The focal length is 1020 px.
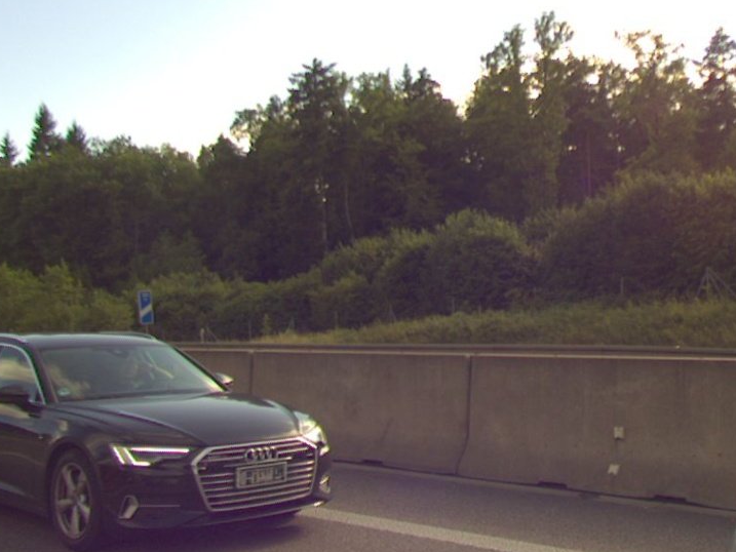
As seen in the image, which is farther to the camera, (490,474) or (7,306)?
(7,306)

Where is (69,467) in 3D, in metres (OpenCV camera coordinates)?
(-1.99, 1.25, 7.00)

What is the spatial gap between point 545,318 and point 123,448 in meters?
32.5

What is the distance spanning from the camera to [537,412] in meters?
9.42

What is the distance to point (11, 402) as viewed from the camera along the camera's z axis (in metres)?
7.52

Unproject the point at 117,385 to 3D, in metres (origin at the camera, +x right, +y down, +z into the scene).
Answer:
(-2.13, 0.92, 8.97)

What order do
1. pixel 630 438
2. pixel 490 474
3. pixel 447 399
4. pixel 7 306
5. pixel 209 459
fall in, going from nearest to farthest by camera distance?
pixel 209 459
pixel 630 438
pixel 490 474
pixel 447 399
pixel 7 306

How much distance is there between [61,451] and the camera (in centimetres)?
726

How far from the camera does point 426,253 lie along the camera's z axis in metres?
52.6

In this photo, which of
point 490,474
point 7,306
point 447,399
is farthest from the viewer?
point 7,306

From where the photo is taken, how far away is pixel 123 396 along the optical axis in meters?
8.87

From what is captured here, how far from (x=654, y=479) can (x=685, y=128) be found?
6599 centimetres

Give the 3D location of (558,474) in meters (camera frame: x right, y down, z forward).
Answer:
(1.72, 1.74, 9.04)

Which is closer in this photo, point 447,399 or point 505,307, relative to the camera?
point 447,399

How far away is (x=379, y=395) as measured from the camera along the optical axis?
10.9 metres

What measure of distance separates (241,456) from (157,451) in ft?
1.88

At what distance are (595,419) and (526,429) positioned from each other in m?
0.79

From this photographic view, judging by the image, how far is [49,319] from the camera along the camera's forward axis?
200ft

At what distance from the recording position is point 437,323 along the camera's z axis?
46.0 meters

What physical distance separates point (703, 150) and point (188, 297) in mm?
34469

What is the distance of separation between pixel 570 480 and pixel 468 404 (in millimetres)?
1478

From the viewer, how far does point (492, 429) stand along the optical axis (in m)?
9.77

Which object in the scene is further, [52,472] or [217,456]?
[52,472]
